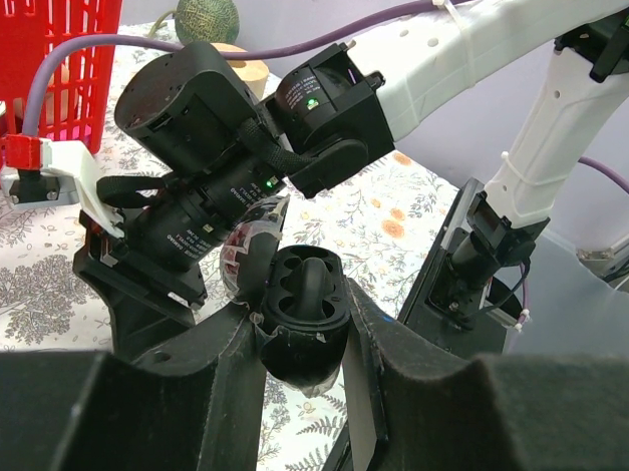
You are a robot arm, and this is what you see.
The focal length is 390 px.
How far away from the viewer does the spot at x=402, y=170 sit? No need to be exact. Write numbers in words. Answer: Seventy-three centimetres
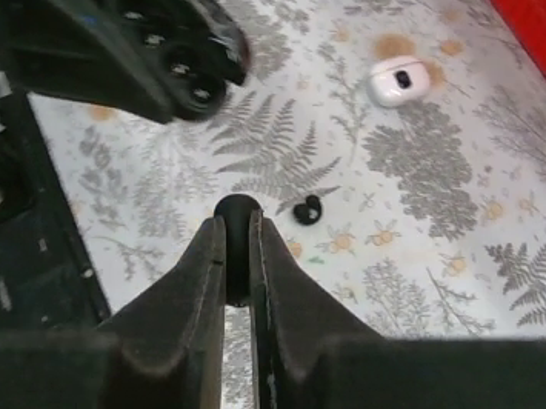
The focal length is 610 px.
How far away from the viewer does the spot at x=37, y=239 sit? No need to be exact. Write numbers in words. Answer: Fifty-three centimetres
